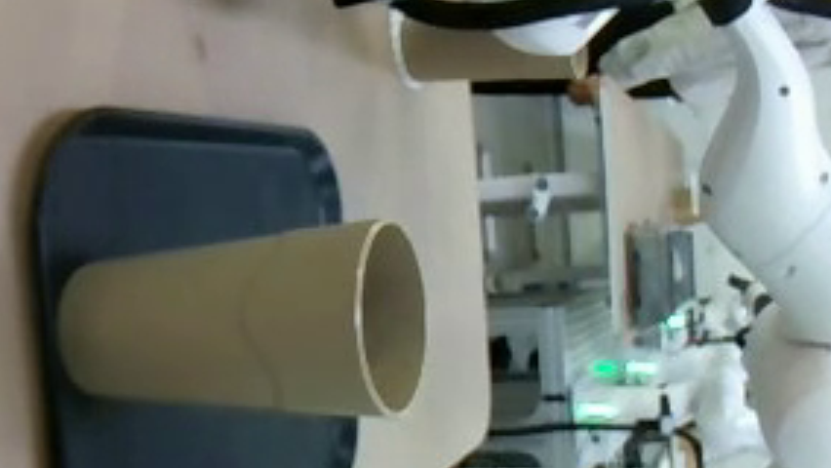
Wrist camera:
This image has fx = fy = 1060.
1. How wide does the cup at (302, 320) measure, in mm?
71
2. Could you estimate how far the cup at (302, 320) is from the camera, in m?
0.42
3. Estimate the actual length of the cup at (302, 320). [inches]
7
